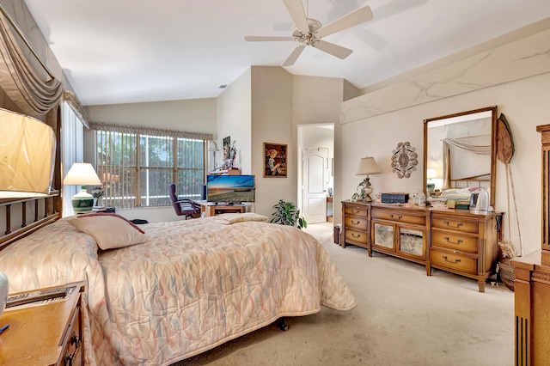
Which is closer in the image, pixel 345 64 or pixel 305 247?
pixel 305 247

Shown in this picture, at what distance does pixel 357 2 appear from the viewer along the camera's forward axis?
9.43 ft

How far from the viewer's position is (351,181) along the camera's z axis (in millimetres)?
4777

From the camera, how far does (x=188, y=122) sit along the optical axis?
20.4 feet

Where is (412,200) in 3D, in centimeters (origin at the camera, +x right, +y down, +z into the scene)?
(201, 26, 370)

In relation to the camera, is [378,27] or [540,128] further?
[378,27]

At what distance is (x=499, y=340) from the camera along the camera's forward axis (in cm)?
186

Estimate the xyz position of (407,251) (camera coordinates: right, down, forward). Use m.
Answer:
(1.78, 0.91, 3.40)

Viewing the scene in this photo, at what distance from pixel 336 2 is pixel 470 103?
6.82 ft

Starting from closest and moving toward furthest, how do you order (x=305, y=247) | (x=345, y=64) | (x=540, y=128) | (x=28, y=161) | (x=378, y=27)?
(x=28, y=161)
(x=540, y=128)
(x=305, y=247)
(x=378, y=27)
(x=345, y=64)

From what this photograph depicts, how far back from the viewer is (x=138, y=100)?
5.55 meters

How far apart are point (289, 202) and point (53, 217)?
3.67 meters

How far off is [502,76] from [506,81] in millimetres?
70

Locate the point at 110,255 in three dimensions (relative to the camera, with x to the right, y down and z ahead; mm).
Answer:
(-1007, 444, 1556)

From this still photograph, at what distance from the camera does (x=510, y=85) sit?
114 inches

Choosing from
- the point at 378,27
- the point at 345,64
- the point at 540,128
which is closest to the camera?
the point at 540,128

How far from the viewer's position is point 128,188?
18.1ft

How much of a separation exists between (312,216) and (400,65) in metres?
3.99

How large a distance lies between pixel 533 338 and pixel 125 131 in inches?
252

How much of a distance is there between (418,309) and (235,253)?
1.79 m

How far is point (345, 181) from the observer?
4918 millimetres

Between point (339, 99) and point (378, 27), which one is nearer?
point (378, 27)

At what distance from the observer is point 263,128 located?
496cm
